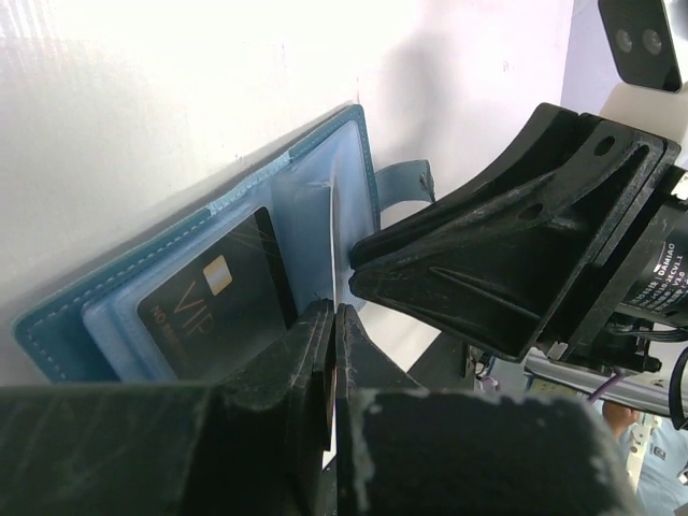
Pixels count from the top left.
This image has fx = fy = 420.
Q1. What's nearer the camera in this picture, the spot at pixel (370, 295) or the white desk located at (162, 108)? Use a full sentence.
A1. Between the spot at pixel (370, 295) and the white desk located at (162, 108), the one closer to the camera is the white desk located at (162, 108).

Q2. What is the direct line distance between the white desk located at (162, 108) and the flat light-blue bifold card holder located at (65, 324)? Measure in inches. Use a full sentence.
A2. The distance from the white desk located at (162, 108) to the flat light-blue bifold card holder located at (65, 324) is 2.6 in.

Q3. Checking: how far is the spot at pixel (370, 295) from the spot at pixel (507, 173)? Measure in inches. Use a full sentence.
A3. Between the spot at pixel (370, 295) and the spot at pixel (507, 173), the distance is 3.4 in.

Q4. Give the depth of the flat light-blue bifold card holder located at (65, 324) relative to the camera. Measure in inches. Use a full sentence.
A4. In camera coordinates, the flat light-blue bifold card holder located at (65, 324) has a depth of 4.1 in.

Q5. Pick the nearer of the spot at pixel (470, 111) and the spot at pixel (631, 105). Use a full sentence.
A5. Of the spot at pixel (470, 111) and the spot at pixel (631, 105), the lower depth value goes to the spot at pixel (631, 105).

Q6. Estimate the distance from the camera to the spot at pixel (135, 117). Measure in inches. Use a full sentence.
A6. From the viewpoint of this photo, the spot at pixel (135, 117) is 4.6 in away.

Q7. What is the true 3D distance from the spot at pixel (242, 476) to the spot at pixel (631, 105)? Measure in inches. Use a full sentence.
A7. In the real scene, the spot at pixel (242, 476) and the spot at pixel (631, 105) are separated by 8.2 in, point to point.

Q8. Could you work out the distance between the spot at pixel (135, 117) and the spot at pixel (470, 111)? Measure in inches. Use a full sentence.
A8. The straight-line distance between the spot at pixel (135, 117) and the spot at pixel (470, 111) is 10.4 in.

